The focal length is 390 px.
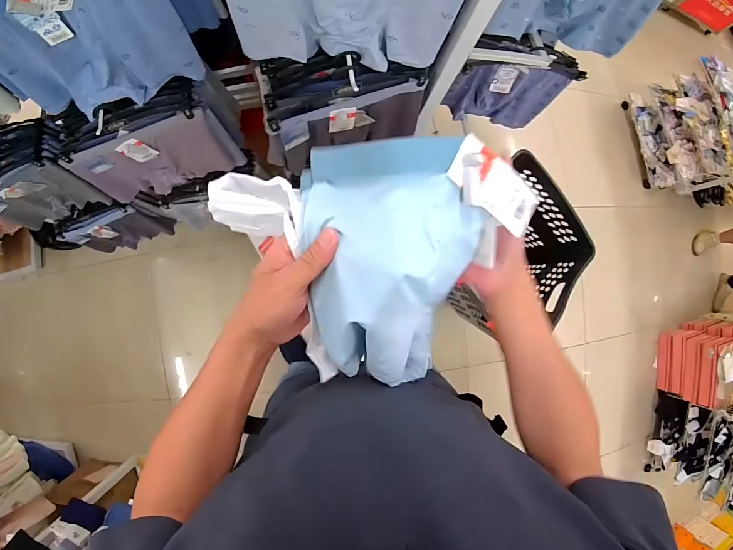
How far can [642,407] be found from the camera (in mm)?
1496

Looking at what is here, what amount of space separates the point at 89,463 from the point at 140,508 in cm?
149.4

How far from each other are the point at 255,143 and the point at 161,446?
836 millimetres

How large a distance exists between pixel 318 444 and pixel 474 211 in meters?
0.235

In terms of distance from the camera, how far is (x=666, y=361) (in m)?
1.471

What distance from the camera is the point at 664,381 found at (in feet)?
4.833

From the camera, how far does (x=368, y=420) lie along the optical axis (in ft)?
1.083

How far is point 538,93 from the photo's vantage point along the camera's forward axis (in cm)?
74.4

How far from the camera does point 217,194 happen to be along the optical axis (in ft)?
1.100

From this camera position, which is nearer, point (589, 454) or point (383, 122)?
point (589, 454)

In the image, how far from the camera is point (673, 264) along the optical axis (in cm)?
149.6

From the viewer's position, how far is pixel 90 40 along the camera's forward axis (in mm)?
339

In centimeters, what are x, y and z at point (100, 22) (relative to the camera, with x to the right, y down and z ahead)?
(-31.8, -33.5, 32.4)

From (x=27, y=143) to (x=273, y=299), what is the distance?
27.27 inches

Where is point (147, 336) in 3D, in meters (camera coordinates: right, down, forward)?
(-0.864, 0.239, 1.344)

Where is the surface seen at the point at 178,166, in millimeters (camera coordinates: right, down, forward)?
(-401, -245, 747)

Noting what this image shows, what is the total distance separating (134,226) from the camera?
1.012 meters

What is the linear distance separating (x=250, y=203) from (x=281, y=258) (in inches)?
2.38

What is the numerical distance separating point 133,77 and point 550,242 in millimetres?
1202

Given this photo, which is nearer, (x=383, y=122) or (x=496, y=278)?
(x=496, y=278)
